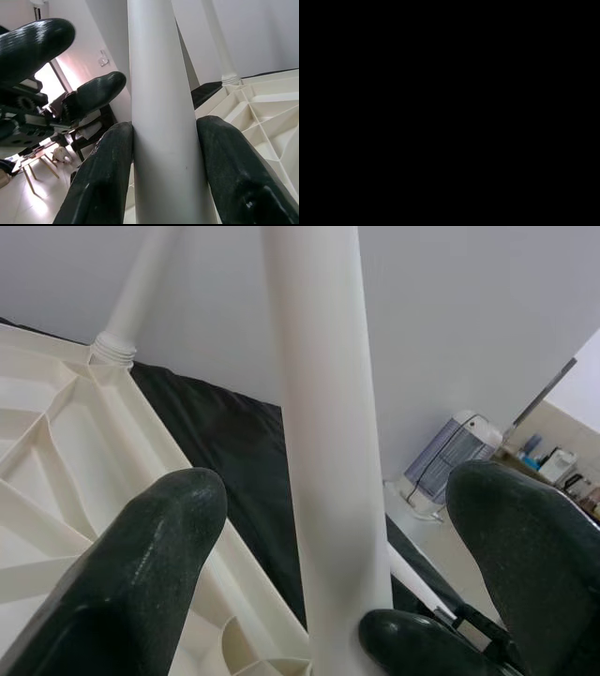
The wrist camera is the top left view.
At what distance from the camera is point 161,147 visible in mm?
81

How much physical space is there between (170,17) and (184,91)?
0.045m

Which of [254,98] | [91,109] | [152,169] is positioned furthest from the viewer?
[254,98]

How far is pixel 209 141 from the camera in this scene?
0.248ft

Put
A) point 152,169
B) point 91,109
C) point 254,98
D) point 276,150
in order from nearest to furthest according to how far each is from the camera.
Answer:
point 152,169 → point 91,109 → point 276,150 → point 254,98

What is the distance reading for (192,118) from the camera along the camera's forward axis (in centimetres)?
9.0

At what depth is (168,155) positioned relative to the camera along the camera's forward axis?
8.0 centimetres

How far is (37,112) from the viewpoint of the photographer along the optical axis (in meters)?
0.165

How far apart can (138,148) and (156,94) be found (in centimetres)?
2.7

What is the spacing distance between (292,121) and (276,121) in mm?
23

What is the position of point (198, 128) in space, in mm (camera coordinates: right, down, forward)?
(23, 9, 88)

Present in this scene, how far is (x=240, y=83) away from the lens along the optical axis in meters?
0.517

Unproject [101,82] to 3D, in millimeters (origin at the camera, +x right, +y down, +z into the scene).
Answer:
(-45, -25, 173)

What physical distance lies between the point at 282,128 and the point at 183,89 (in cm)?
28.8

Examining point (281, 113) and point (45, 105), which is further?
point (281, 113)

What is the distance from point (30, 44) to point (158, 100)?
77 millimetres

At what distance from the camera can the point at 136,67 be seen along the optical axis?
0.098 m

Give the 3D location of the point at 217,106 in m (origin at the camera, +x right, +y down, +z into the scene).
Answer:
(0.173, -0.009, 0.486)

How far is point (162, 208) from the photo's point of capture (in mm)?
75

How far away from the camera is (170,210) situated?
74 millimetres

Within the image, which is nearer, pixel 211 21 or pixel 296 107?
pixel 296 107

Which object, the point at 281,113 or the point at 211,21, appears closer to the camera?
the point at 281,113

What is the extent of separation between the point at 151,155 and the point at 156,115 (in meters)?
0.018
